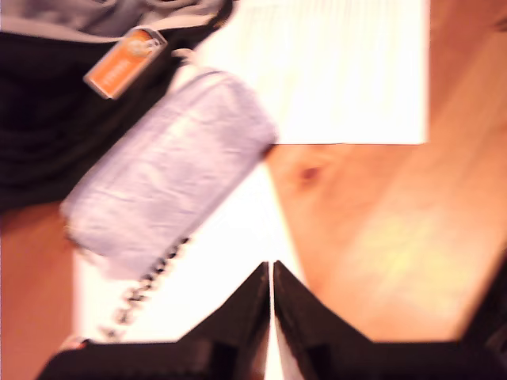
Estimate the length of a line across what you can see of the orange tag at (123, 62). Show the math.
Physical size ≈ 10.1 cm
Endpoints: (96, 91), (153, 31)
Apparent size = √((153 - 96)² + (91 - 31)²) = 83 px
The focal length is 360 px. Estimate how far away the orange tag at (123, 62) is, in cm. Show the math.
Depth = focal length · physical size / apparent size = 360 · 10.1 / 83 = 43.8 cm
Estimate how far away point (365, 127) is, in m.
0.322
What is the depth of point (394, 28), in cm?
35.8
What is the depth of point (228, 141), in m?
0.296
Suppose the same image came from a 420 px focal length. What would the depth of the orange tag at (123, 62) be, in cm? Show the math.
Depth = focal length · physical size / apparent size = 420 · 10.1 / 83 = 51.1 cm
